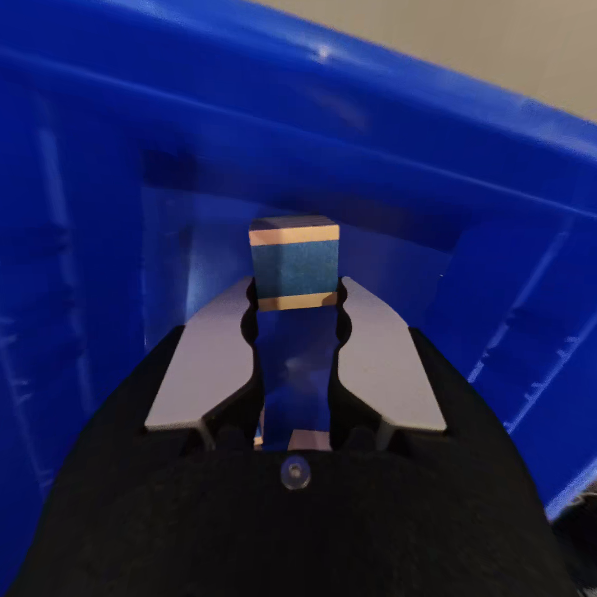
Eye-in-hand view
Can you tell if the blue bin near (x=322, y=135) is more than 0.13 m away from the camera? Answer yes or no.
no
What is the true 3D distance from point (x=8, y=18) to the blue bin near (x=322, y=135) in metres?
Best guess: 0.057 m.
whats closer to the camera point (x=525, y=288) or point (x=558, y=213)
Point (x=558, y=213) is closest.
How far does point (x=294, y=557) lie from the point of view of this shot in metres?
Its depth is about 0.039 m.
If you measured straight from point (x=590, y=82) to point (x=294, y=557) with a ruler, what would you get in metres?
Around 0.232 m.
Tell me the distance from the camera to point (x=590, y=82). (in metres)
0.129 m.
In this photo, does point (x=53, y=387) lie less than 0.05 m from the point the shot was taken from? Answer yes or no.
no
